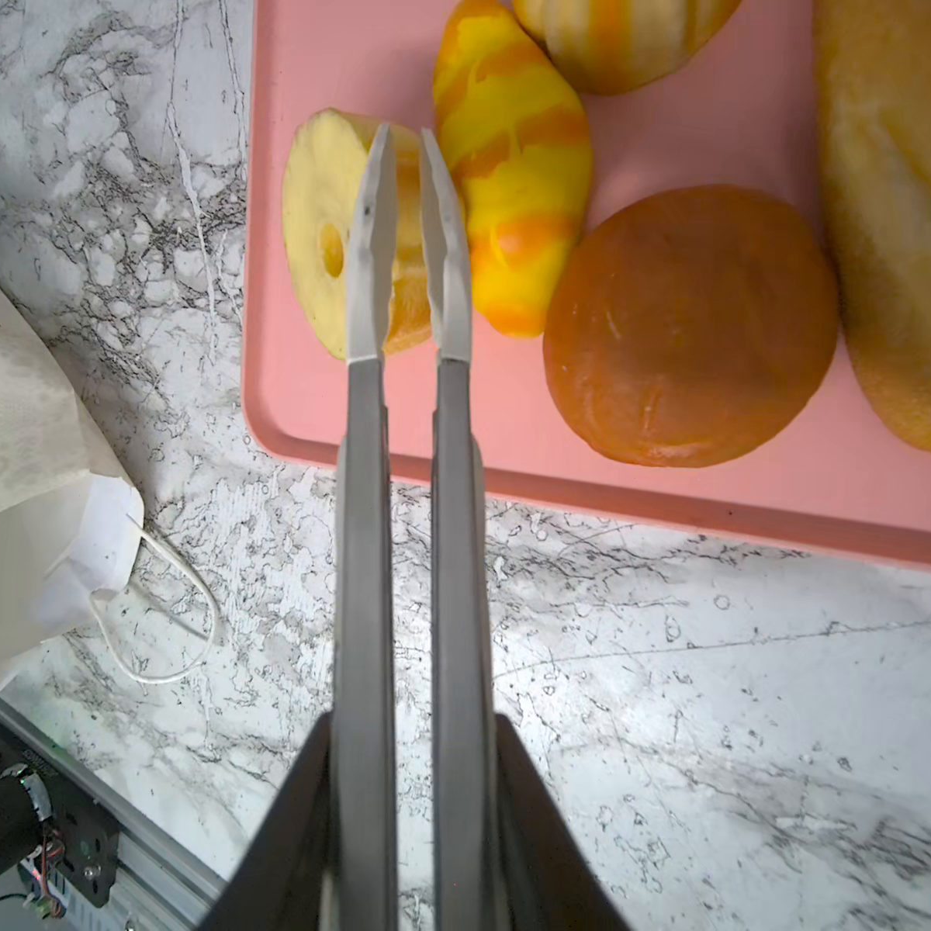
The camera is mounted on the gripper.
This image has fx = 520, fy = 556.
If the image is rotated 180 degrees, which side of the dark brown bun @ (690, 323) does the croissant @ (519, 192) end up on: left or right?
=> right
Which half of the frame is the worse place to drop a tool that must not touch the part of the pink tray @ (744, 498), right or left?
=> right
If the arm picks up objects in order from the left of the image to the right, which does it grab first, the croissant @ (519, 192) or the dark brown bun @ (690, 323)?
=> the croissant
Should a person facing the camera turn left to look at the pink tray @ (744, 498)?
=> yes
